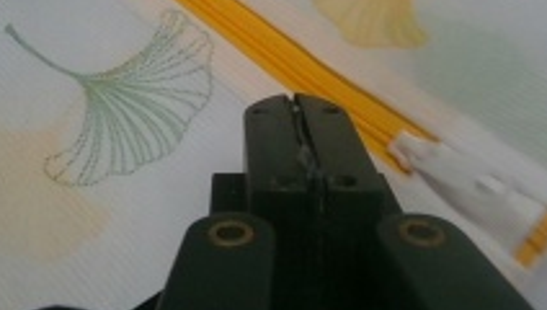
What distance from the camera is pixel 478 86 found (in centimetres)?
13.1

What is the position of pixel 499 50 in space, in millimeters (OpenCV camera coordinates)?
(53, -25, 134)

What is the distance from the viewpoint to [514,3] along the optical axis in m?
0.139

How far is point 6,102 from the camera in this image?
0.489 feet

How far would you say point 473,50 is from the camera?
135 mm

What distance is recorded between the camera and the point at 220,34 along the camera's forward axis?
0.482ft

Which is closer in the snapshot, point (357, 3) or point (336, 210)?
point (336, 210)

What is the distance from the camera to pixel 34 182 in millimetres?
138

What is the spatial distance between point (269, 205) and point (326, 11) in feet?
0.287

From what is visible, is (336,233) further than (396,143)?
No

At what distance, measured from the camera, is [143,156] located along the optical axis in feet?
0.448

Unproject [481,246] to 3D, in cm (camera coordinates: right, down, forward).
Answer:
(4.1, 1.8, 11.5)

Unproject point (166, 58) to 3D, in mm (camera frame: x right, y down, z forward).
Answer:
(-29, -26, 147)

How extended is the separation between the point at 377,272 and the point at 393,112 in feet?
0.237

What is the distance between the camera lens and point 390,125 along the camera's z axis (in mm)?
130

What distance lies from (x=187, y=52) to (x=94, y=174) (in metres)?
0.039

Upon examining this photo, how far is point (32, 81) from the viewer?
0.493 ft

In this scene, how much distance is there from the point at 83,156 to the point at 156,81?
26mm

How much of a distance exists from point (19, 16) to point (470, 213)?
134 millimetres

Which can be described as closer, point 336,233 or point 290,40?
point 336,233

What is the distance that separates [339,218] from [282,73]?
0.076 meters
